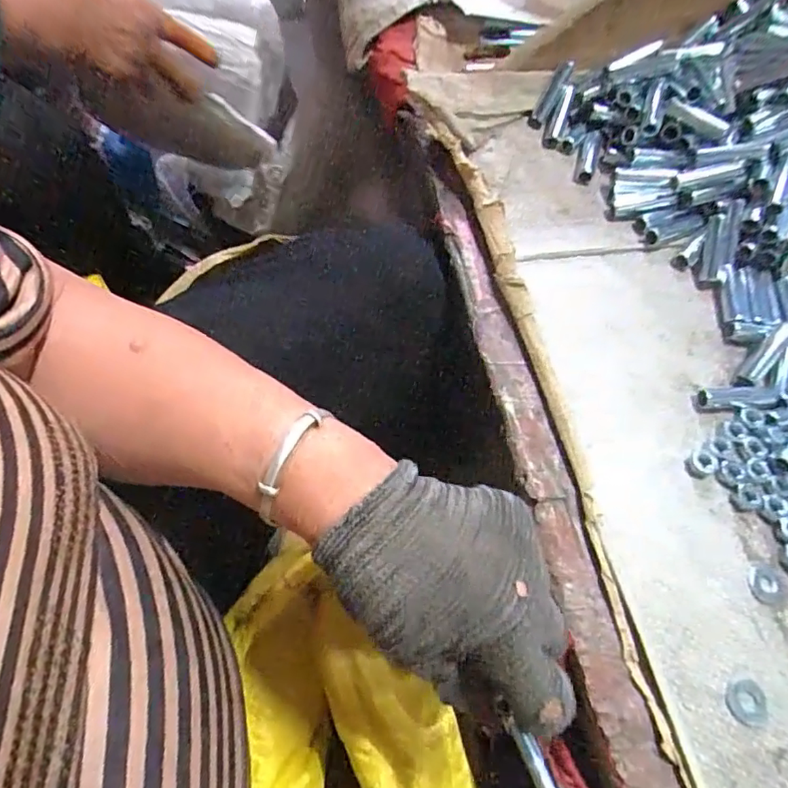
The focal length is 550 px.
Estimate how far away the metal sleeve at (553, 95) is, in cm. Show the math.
Opposite edges: (569, 62), (533, 128)
Physical size: about 5.6 cm
Apparent size = sqrt((569 - 533)^2 + (128 - 62)^2) = 75 px
Depth = focal length * physical size / apparent size = 550 * 5.6 / 75 = 41.1 cm
